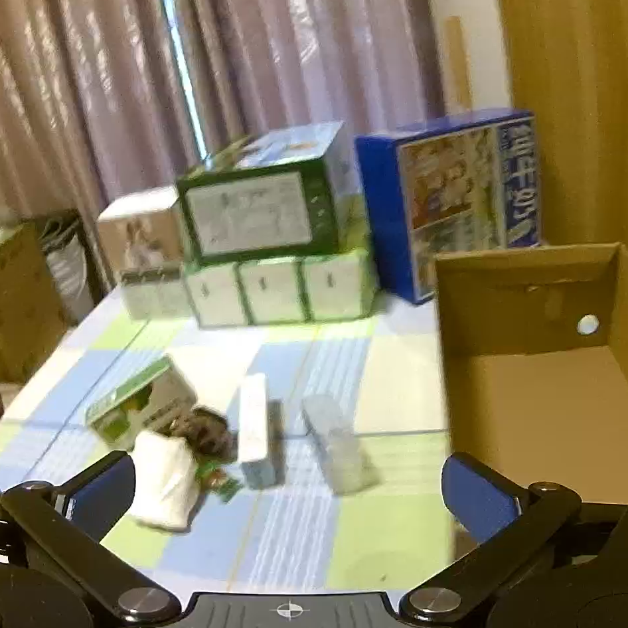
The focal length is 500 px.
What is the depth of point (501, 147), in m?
0.62
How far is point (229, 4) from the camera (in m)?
1.32
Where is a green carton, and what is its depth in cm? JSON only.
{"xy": [141, 402], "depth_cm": 51.0}
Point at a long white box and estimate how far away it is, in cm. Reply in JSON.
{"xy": [255, 429], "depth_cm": 46.1}
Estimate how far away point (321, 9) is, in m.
1.29
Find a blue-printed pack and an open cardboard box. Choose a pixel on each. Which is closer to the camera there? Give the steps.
Blue-printed pack: at (335, 443), depth ≈ 40.7 cm
Open cardboard box: at (596, 384), depth ≈ 45.5 cm
Depths: 40.7 < 45.5
Closer: blue-printed pack
